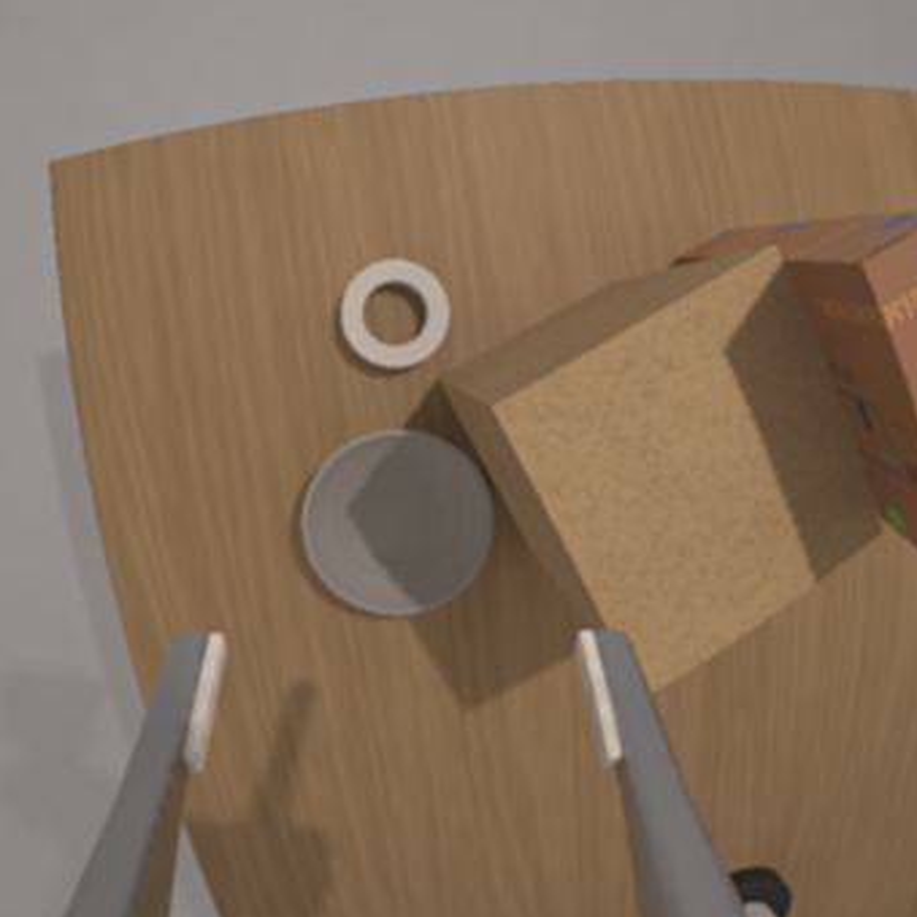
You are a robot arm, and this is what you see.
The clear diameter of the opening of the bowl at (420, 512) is 8.8 centimeters.
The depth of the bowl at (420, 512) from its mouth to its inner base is 2.2 centimeters.
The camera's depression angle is 78 deg.
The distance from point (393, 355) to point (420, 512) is 8.2 centimeters.
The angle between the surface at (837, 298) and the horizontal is 76 deg.
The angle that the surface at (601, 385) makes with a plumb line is 90 deg.
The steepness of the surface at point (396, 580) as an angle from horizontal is 44 deg.
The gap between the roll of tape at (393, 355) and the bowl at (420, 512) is 3.1 centimeters.
